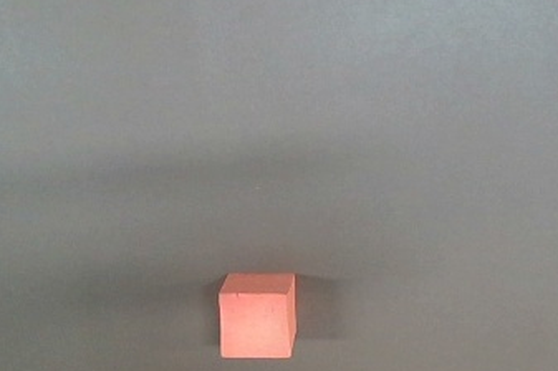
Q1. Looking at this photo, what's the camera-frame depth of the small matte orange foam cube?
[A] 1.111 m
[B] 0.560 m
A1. [B]

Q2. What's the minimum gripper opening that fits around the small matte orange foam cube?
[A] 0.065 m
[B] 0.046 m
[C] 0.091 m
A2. [A]

